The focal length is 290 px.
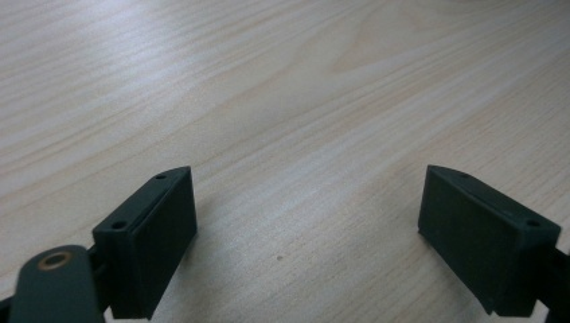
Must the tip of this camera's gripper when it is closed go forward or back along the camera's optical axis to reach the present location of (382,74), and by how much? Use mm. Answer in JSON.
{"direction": "forward", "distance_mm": 28}

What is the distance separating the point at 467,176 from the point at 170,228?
81 millimetres

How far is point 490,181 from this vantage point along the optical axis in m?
0.115

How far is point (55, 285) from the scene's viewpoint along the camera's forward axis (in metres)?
0.051

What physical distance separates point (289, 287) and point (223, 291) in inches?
0.84

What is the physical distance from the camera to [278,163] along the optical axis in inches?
4.62

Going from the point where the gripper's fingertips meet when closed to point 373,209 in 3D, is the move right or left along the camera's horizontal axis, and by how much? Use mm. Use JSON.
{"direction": "right", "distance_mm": 23}

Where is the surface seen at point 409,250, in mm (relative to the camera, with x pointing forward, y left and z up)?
(101, -43, -31)

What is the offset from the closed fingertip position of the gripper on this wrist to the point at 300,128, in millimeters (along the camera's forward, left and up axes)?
(12, 3, 22)

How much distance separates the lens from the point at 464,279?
74 millimetres

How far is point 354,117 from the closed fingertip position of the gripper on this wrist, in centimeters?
3.7

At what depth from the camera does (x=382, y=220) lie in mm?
106

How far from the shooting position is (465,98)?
135mm

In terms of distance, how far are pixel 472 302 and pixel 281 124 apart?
93 millimetres

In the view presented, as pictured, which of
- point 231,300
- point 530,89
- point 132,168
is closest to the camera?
point 231,300

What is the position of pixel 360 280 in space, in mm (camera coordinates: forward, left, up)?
(96, -25, -39)

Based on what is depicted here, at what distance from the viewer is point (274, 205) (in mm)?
109

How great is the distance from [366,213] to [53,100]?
0.145 metres

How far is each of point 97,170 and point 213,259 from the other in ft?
0.197

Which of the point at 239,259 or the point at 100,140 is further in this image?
the point at 100,140

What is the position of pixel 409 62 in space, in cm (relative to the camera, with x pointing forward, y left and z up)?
(14.6, -6.2, 5.0)

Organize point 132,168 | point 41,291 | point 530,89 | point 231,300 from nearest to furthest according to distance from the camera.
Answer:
point 41,291
point 231,300
point 132,168
point 530,89

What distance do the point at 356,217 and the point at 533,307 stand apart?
0.053 metres

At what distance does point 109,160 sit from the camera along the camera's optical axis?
11.7cm

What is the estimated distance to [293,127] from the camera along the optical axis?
12.6 centimetres

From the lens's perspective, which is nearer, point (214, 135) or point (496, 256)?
point (496, 256)

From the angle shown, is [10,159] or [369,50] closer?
[10,159]
